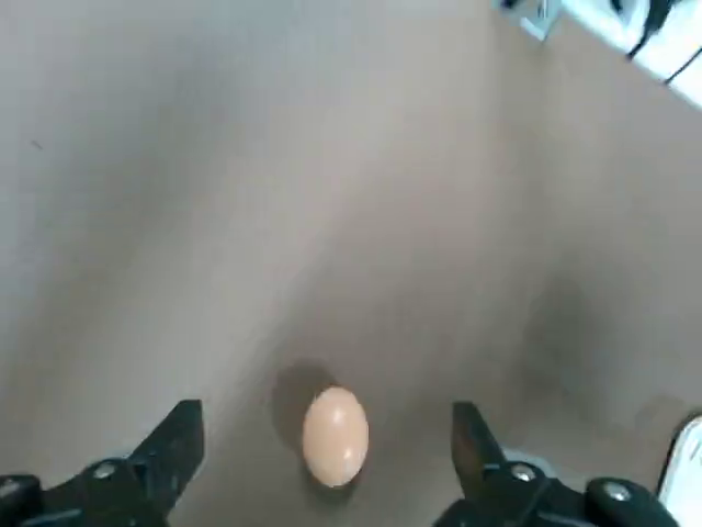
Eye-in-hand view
How far apart are the fingertips and the loose egg? Answer in cm. A rough figure will do. Digits only.
10
